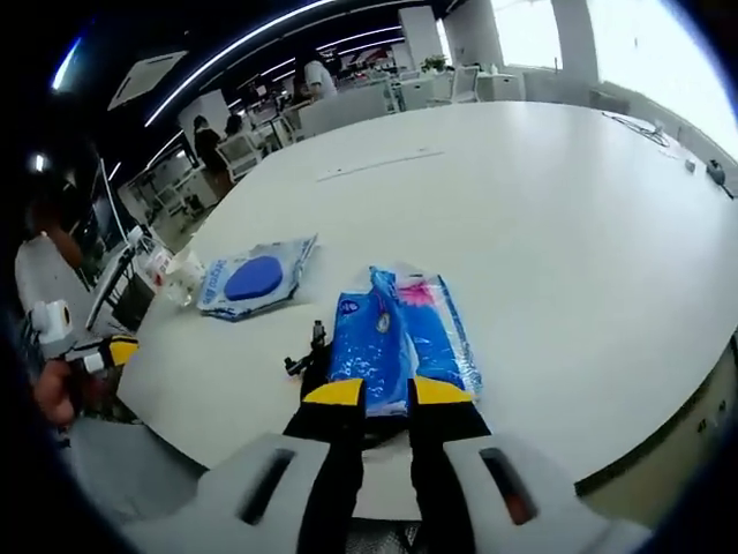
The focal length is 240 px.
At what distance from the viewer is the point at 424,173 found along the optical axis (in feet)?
1.368

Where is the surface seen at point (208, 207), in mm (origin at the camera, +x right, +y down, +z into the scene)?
(-3026, -1111, 3404)

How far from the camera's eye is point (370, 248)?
1.012 feet

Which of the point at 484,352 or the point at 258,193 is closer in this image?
the point at 484,352

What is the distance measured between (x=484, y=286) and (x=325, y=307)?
169 mm

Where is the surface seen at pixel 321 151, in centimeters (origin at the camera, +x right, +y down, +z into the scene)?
(-19.6, -39.4, 72.6)

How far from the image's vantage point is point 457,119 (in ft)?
2.152

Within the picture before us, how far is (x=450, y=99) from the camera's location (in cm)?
184.5

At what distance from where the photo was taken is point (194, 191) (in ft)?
10.336

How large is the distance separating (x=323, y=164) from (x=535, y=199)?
1.747 feet

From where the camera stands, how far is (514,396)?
148 millimetres

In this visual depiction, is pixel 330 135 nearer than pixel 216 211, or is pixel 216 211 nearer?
pixel 216 211

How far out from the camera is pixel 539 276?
21.3cm

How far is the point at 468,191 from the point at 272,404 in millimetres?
380

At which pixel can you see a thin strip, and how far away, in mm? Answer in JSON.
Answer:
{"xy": [369, 166], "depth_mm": 505}

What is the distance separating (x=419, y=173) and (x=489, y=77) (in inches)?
120.68

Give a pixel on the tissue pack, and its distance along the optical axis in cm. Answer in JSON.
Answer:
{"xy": [398, 329], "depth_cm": 17.6}

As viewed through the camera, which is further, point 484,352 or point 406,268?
point 406,268

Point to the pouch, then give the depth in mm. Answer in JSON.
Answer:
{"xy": [251, 277], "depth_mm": 318}

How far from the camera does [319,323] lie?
8.75 inches
